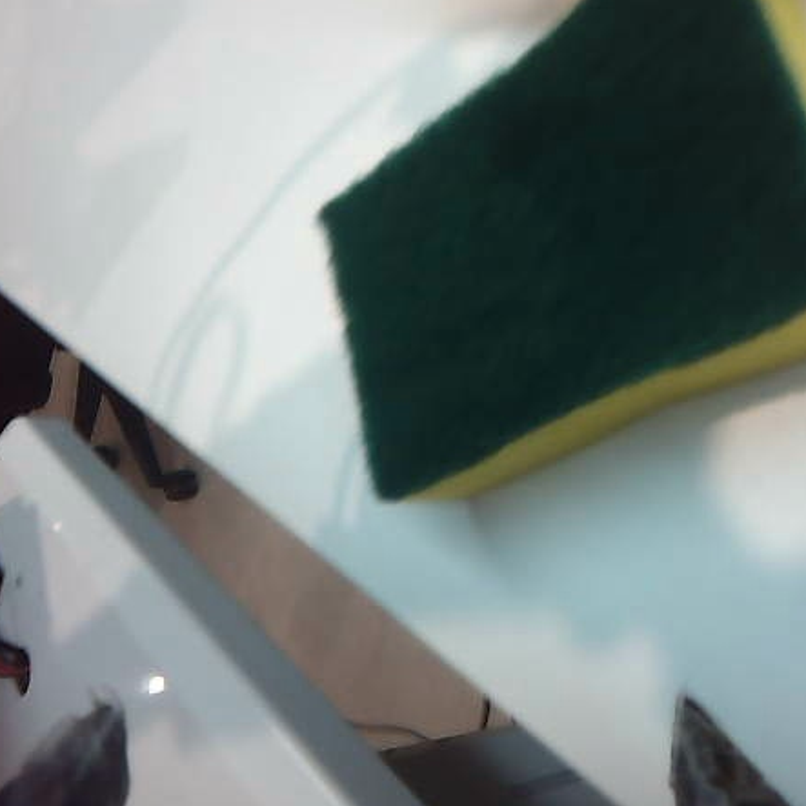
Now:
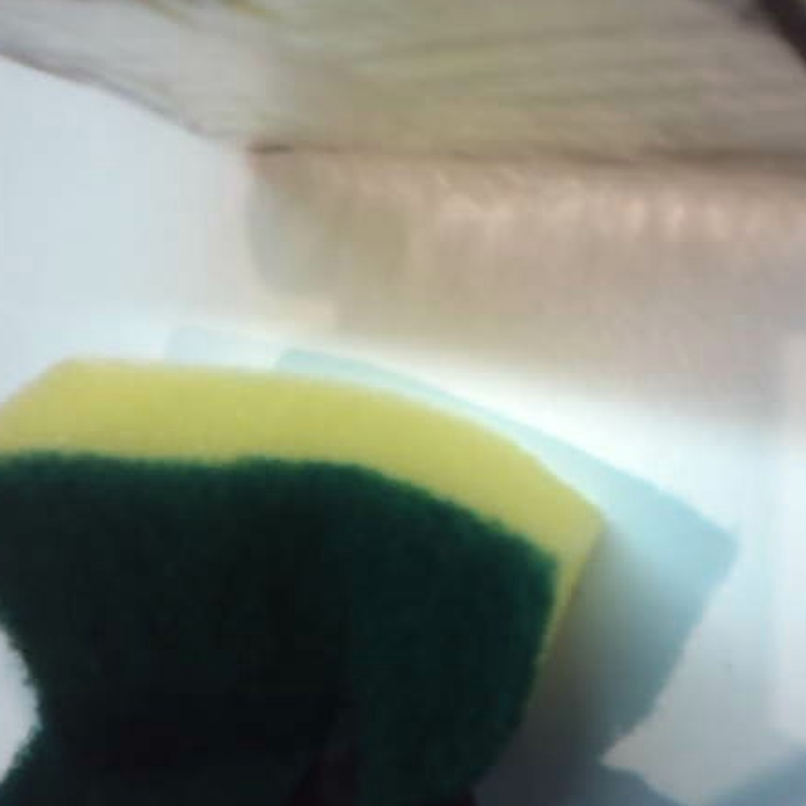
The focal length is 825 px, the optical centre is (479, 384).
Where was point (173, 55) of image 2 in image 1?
out of view
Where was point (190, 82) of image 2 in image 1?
out of view
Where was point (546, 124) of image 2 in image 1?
out of view
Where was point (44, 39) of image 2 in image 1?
out of view
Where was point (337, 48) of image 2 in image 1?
out of view
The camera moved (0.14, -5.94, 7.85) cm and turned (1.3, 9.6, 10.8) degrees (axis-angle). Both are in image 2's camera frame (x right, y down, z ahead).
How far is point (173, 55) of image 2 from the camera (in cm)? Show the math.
Match in image 1: out of view, so can't triangulate
Depth ≈ 7.0 cm
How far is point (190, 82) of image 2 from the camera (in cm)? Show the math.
Match in image 1: out of view, so can't triangulate
Depth ≈ 7.7 cm
